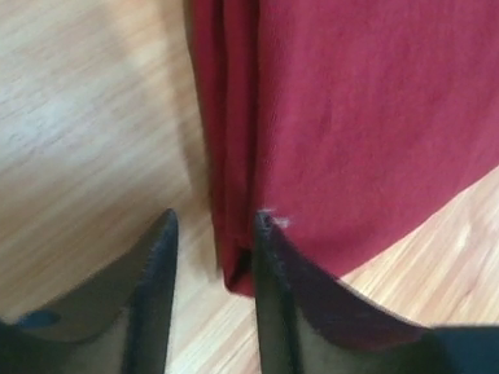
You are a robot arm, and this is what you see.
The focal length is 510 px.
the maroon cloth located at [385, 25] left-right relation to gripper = Right.
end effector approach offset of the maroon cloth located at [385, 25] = 74 millimeters.
